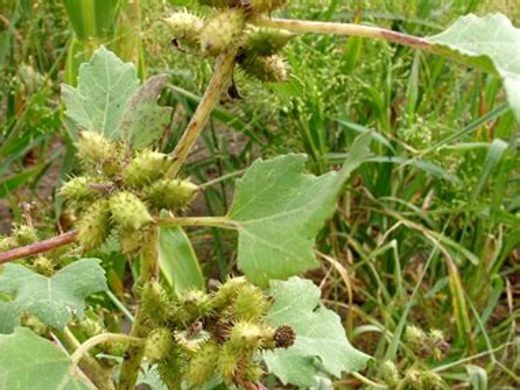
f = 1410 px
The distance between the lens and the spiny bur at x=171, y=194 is 56 cm.
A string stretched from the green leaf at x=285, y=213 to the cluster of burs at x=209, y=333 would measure 6 cm.
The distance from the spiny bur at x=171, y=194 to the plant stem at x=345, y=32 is 9 cm.
